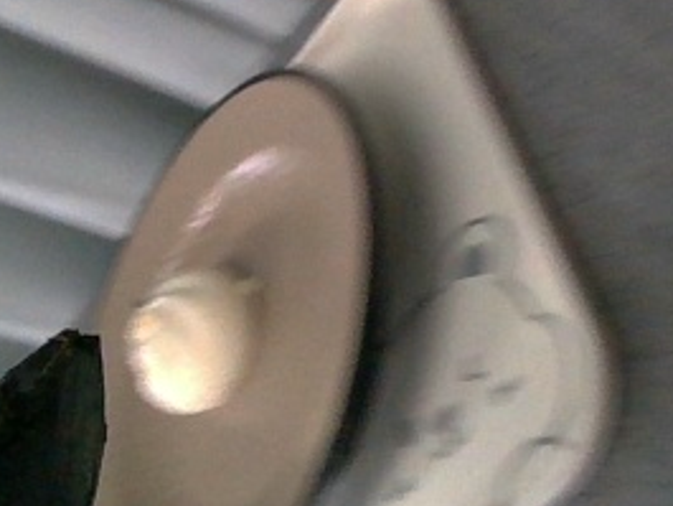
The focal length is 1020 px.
Query: what is distance of the surface at <572, 34> to the camera
Answer in centimetres. Use a full sentence.
Result: The z-distance from the camera to the surface at <572, 34> is 35.0 centimetres.
Query: What distance is the surface at <280, 176> from the camera at, in centimetres? Use a full sentence.
Result: The surface at <280, 176> appears at a camera distance of 43.6 centimetres.
Query: depth from camera for the surface at <572, 296>
Answer in centimetres. Use a full sentence.
Result: In this image, the depth of the surface at <572, 296> is roughly 30.4 centimetres.
